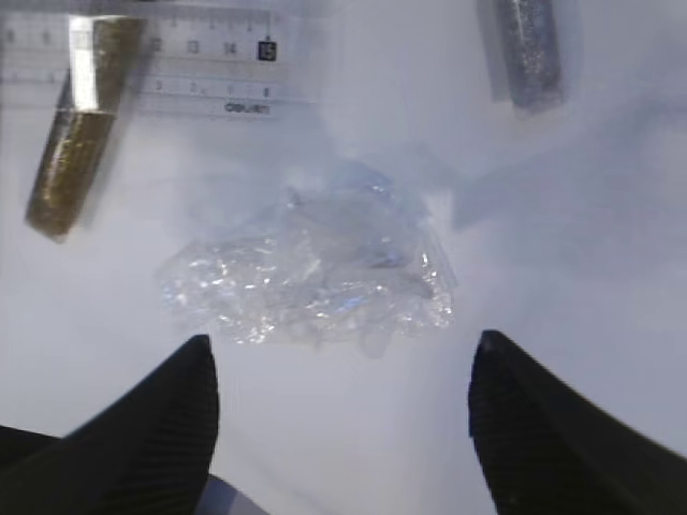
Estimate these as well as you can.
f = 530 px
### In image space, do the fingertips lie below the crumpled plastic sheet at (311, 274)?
yes

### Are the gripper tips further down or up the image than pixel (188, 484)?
up

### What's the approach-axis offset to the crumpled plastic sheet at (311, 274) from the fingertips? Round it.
about 6 cm

